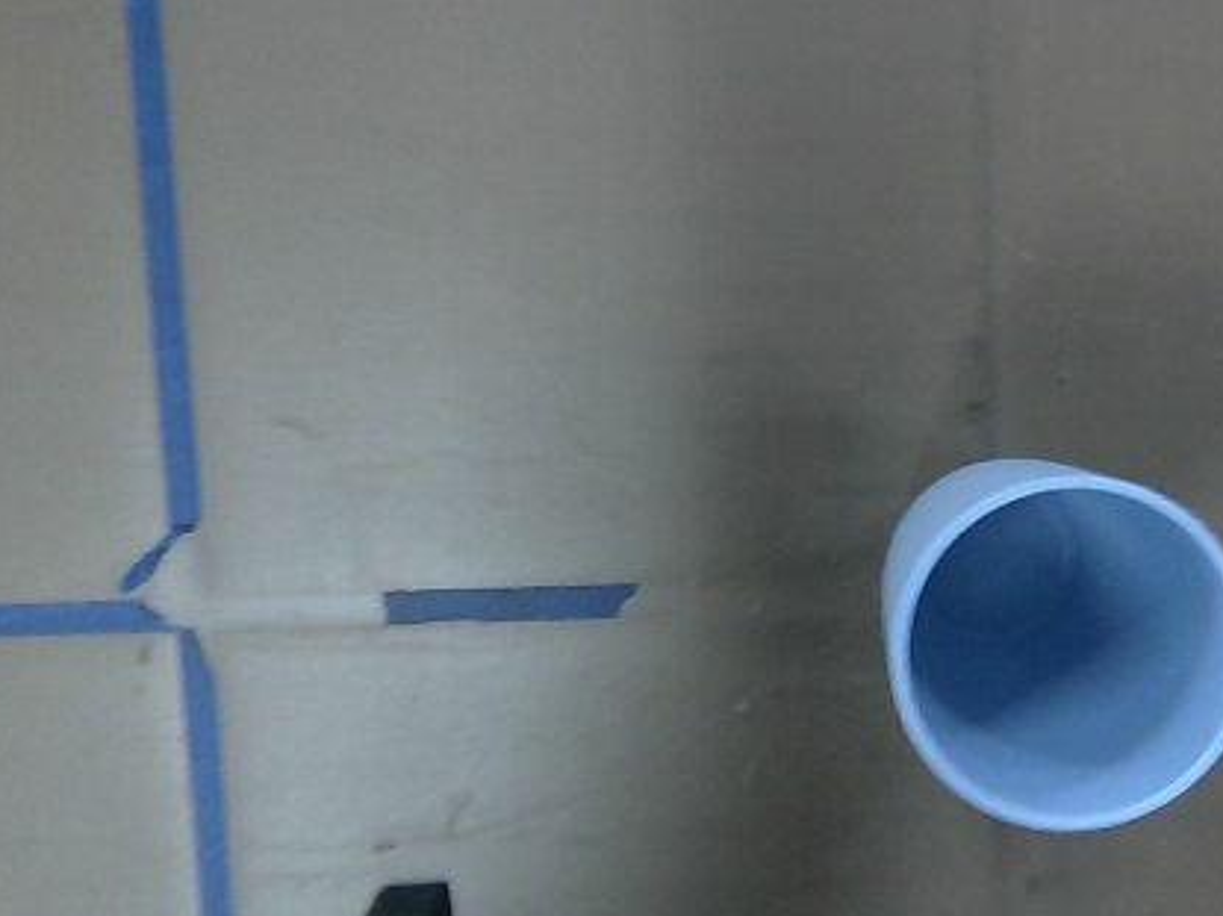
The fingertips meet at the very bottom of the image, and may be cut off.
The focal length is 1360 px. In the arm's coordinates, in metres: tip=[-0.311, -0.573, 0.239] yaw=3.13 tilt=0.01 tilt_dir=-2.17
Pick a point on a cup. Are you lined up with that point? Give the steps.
Cup: at (1071, 631)
Where the gripper would land: (810, 522)
Error right in the picture ≈ 0.073 m
Error up in the picture ≈ -0.030 m
Picture right, in the arm's axes = (cos(yaw), sin(yaw)) = (cos(3.13), sin(3.13)) = (-1.000, 0.012)
Picture up, in the arm's axes = (-sin(yaw), cos(yaw)) = (-0.012, -1.000)
Move = error right × picture right + error up × picture up = 0.073 × (-1.000, 0.012) + (-0.030) × (-0.012, -1.000) = (-0.073, 0.031) m
New position = tip + move = (-0.311, -0.573) + (-0.073, 0.031) = (-0.384, -0.542) m
Length of the move = √((-0.073)² + 0.031²) = 0.079 m
Lined up (within 0.02 m)? 0.079 ≥ 0.02, so no
